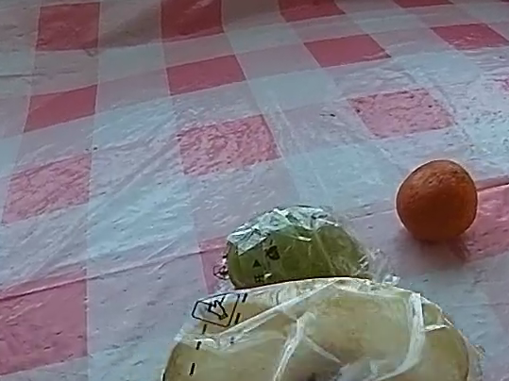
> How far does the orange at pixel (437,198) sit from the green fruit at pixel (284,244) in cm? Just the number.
7.6
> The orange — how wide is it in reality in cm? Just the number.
3.8
